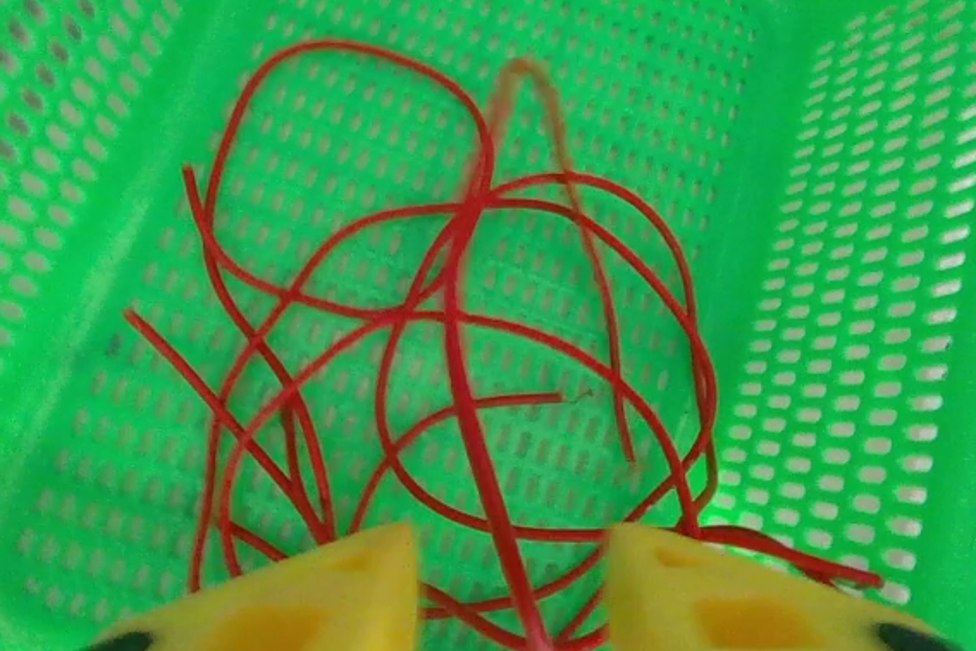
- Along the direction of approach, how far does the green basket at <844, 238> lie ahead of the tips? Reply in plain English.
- Along the gripper's pointing direction, the green basket at <844, 238> lies ahead of the fingertips by 4.8 in.
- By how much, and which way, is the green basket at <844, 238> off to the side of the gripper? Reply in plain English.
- Measured left/right from the fingertips, the green basket at <844, 238> sits 3.9 in right.
